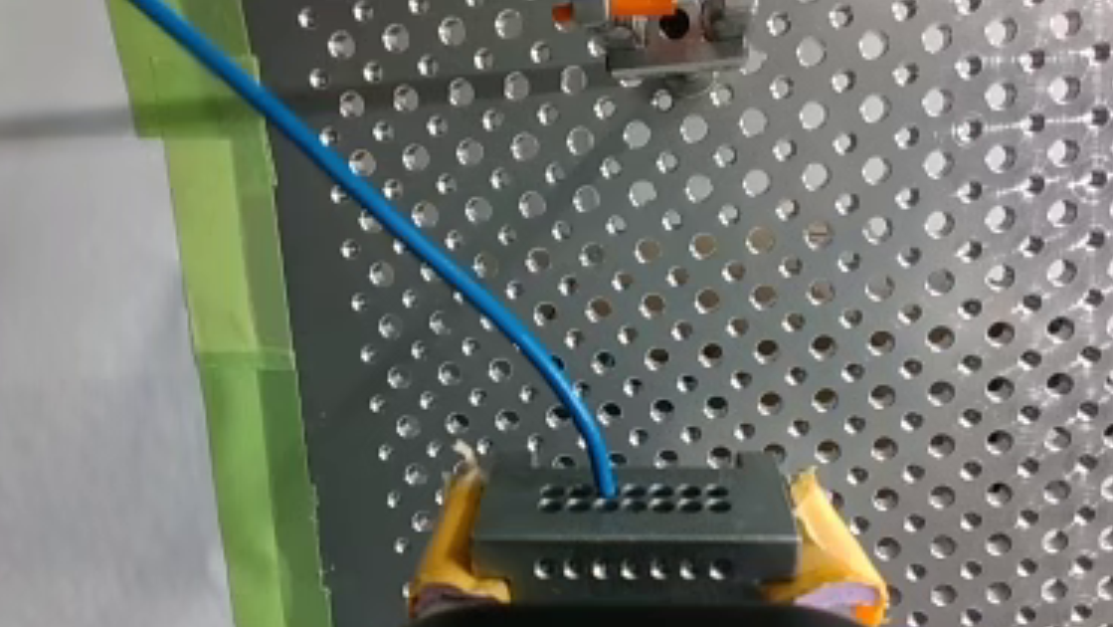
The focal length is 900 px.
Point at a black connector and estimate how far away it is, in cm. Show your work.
Pixel: (637, 515)
Edge pixels: (475, 526), (795, 526)
Apparent span = 795 − 475 = 320 px
True span ≈ 4.0 cm
Distance from the camera = focal length × true span ÷ apparent span = 900 × 4.0 ÷ 320 = 11.2 cm
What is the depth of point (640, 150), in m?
0.313
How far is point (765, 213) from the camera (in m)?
0.314
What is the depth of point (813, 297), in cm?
32.3
